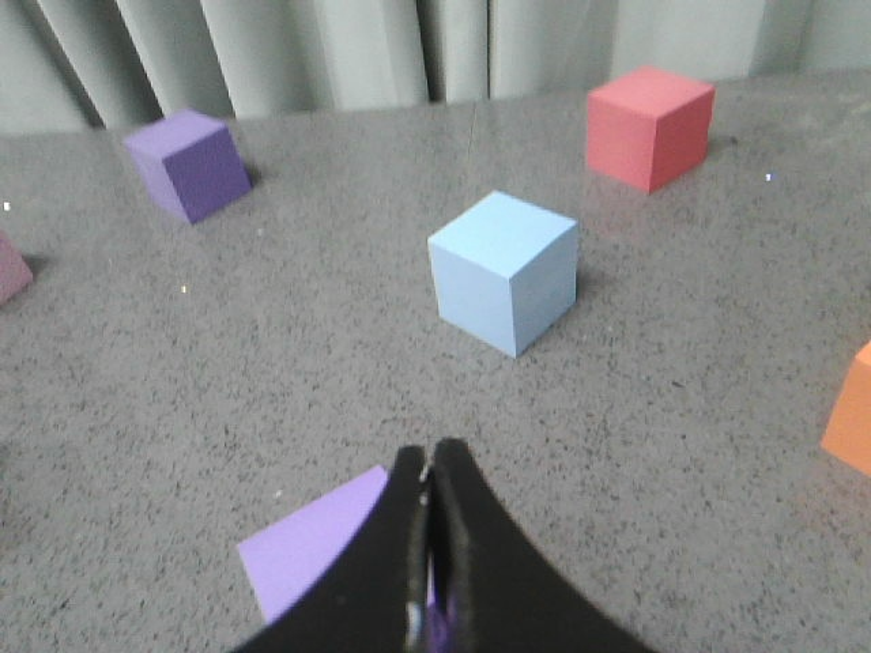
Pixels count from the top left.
If a caption for this image read 'the red cube near <648, 119> is on the right, the orange cube near <848, 434> is on the left', would the caption contain an error?
[A] no
[B] yes
[B] yes
Someone behind the camera has a finger on the orange cube near <848, 434>. Should I tell them to slide it left or right to reach the purple cube near <185, 155>?
[A] left
[B] right
[A] left
If this photo were printed on thin paper and held up to a light, would the purple cube near <185, 155> look to the left or right of the red cube near <648, 119> when seen from the back?
[A] right
[B] left
[A] right
